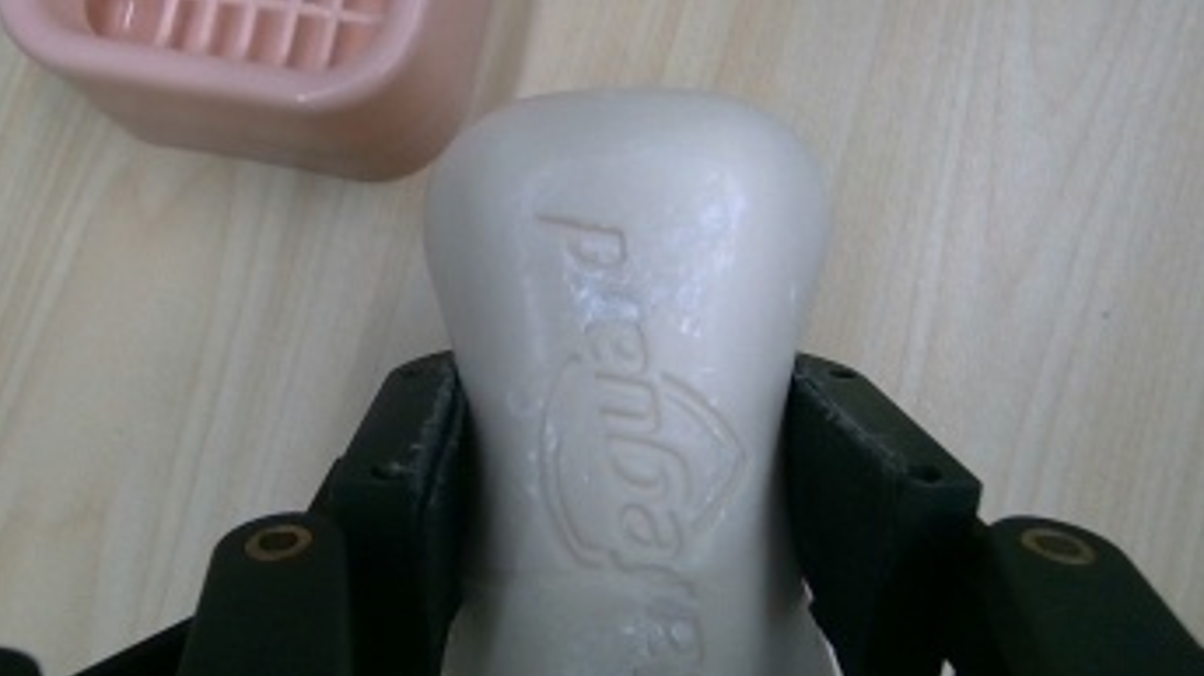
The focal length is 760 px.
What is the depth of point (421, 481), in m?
0.070
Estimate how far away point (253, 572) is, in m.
0.062
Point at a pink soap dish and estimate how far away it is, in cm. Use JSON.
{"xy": [281, 54], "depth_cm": 14.0}
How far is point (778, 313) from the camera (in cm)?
7.9
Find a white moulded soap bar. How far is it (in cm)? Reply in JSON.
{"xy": [628, 225], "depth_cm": 7.5}
